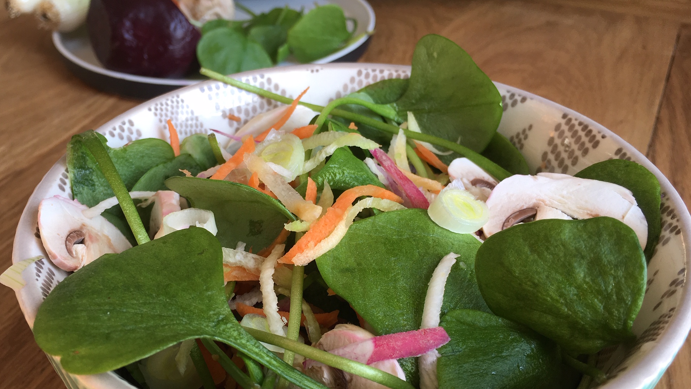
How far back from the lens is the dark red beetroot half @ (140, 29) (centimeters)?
Maybe 34.3 cm.
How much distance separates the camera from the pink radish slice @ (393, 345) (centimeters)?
Close to 15.7 cm.
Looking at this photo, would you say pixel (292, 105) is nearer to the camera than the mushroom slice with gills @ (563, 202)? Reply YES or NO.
NO.
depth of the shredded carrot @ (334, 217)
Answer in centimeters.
The depth is 17.2 cm.
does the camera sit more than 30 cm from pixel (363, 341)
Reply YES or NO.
NO.
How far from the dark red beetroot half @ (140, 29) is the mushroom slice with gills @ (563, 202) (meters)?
About 0.220 m.
